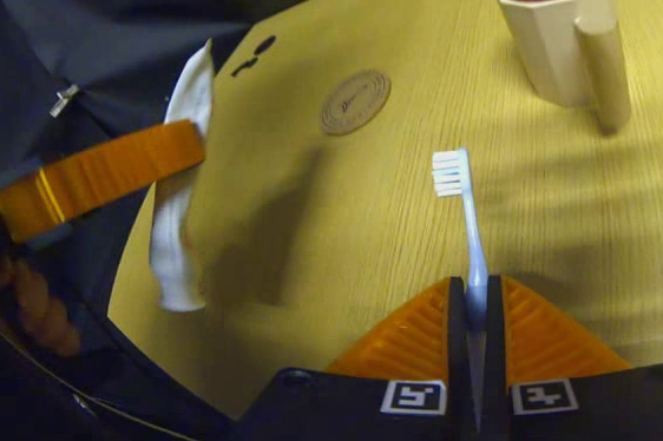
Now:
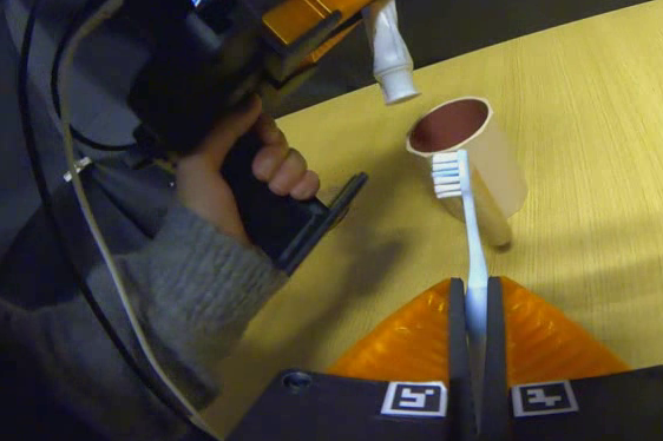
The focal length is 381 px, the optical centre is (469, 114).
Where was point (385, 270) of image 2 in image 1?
hidden
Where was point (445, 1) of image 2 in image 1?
out of view
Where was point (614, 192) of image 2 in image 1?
out of view
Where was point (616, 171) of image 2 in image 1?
out of view
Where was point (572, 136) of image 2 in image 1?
[660, 14]
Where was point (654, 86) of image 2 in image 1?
out of view
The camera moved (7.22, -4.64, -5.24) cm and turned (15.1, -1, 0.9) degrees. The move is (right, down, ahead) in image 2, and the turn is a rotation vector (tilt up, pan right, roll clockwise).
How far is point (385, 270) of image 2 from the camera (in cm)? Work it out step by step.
Same point in image 1: hidden, so can't triangulate
Estimated depth ≈ 30.7 cm
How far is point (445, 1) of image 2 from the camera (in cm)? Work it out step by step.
Same point in image 1: out of view, so can't triangulate
Estimated depth ≈ 56.8 cm
